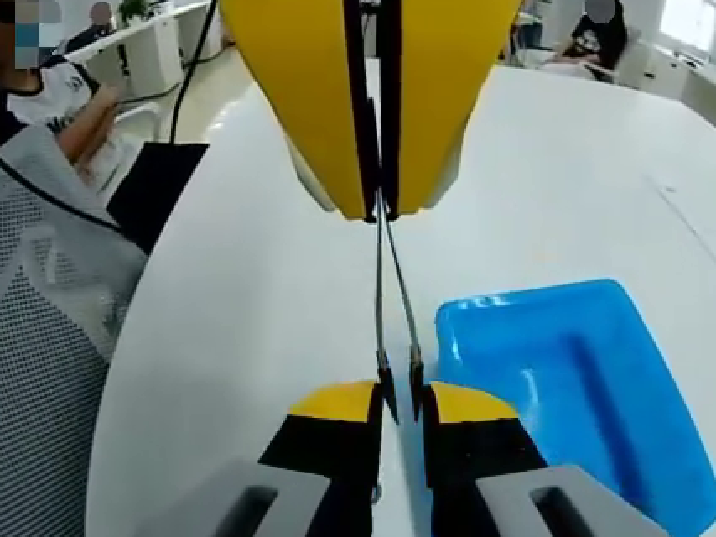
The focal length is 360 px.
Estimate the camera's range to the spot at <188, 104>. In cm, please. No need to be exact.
243
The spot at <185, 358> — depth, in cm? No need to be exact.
21
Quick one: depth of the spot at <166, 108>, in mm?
2450
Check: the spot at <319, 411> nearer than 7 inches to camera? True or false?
true
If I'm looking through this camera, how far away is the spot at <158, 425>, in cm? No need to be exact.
18
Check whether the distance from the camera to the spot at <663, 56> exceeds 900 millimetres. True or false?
true
